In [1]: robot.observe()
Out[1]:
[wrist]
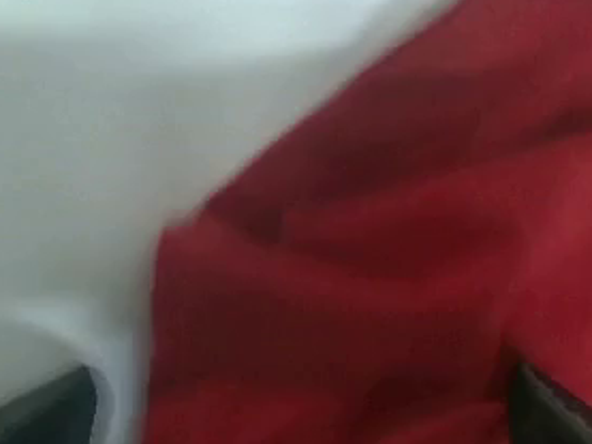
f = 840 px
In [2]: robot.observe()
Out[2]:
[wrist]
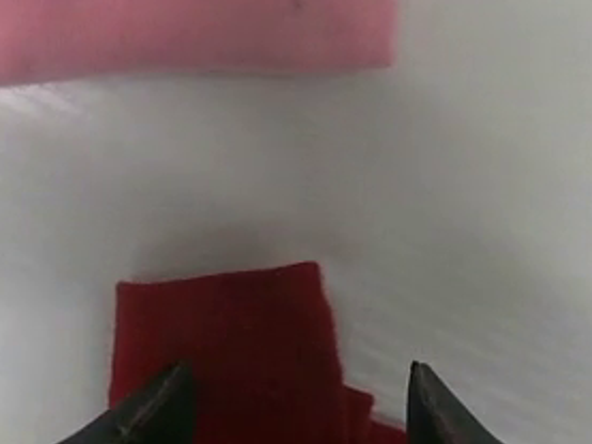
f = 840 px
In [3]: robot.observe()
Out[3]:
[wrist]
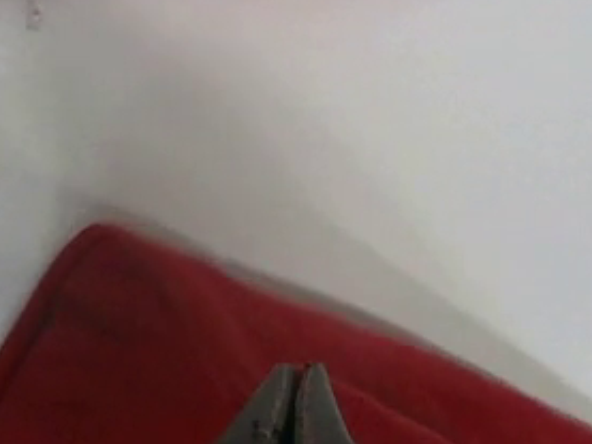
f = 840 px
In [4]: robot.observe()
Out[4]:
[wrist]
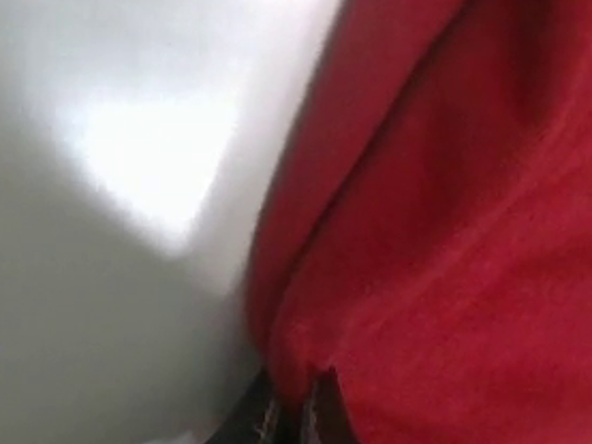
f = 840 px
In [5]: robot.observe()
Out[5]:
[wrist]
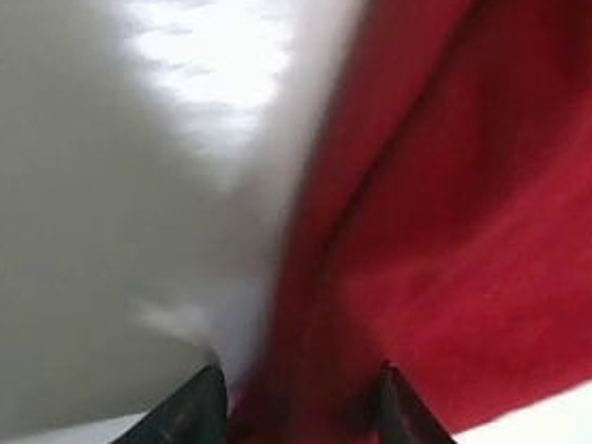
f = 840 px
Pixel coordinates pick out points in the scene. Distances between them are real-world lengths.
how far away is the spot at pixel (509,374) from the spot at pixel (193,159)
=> Between the spot at pixel (193,159) and the spot at pixel (509,374), the distance is 111 millimeters.
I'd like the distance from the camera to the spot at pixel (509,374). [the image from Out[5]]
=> The photo places the spot at pixel (509,374) at a depth of 192 millimeters.
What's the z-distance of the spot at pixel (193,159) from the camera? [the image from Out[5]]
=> From the lens, the spot at pixel (193,159) is about 113 millimeters away.
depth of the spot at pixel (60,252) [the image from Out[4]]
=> The depth of the spot at pixel (60,252) is 105 millimeters.
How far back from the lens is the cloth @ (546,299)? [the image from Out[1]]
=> The cloth @ (546,299) is at a depth of 154 millimeters.
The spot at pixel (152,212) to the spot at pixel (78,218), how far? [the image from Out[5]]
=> A string stretched from the spot at pixel (152,212) to the spot at pixel (78,218) would measure 11 millimeters.
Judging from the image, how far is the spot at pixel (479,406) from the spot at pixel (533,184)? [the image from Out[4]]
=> distance from the spot at pixel (479,406) to the spot at pixel (533,184) is roughly 61 millimeters
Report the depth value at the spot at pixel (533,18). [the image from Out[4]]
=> The spot at pixel (533,18) lies at roughly 133 millimeters from the camera.
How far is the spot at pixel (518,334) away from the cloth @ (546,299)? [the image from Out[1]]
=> As the crow flies, the spot at pixel (518,334) to the cloth @ (546,299) is 8 millimeters.
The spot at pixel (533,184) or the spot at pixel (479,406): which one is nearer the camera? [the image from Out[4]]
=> Between the spot at pixel (533,184) and the spot at pixel (479,406), the one more in the foreground is the spot at pixel (533,184).
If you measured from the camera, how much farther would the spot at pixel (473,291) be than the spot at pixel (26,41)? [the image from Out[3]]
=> Seen from the camera, the spot at pixel (473,291) lies further off than the spot at pixel (26,41) by about 89 millimeters.
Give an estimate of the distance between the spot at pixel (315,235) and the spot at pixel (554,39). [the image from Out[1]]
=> Taking depth into account, the spot at pixel (315,235) and the spot at pixel (554,39) are 58 millimeters apart.
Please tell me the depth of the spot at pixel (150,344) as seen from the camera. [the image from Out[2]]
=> The distance between the lens and the spot at pixel (150,344) is 162 millimeters.
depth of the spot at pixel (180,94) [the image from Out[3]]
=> Seen from the camera, the spot at pixel (180,94) lies at a depth of 237 millimeters.
